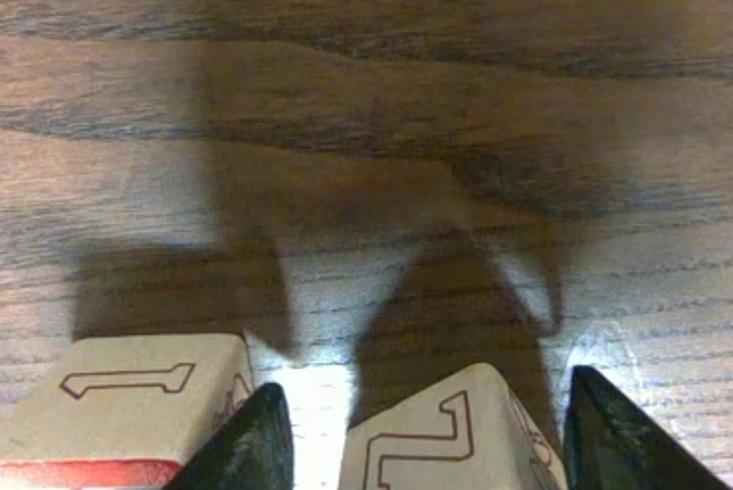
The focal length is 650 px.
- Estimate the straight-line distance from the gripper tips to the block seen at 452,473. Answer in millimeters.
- 9 millimeters away.
